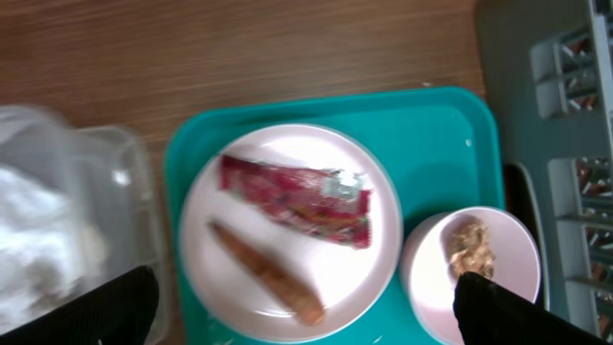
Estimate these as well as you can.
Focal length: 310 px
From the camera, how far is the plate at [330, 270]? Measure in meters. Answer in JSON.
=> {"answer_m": 0.288}
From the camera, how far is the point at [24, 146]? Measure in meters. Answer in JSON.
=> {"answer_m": 0.249}
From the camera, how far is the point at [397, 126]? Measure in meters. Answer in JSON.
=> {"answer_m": 0.301}
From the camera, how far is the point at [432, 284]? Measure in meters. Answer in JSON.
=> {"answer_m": 0.293}
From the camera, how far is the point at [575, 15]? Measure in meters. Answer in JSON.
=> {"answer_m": 0.227}
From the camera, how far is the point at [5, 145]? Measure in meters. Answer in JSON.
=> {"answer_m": 0.246}
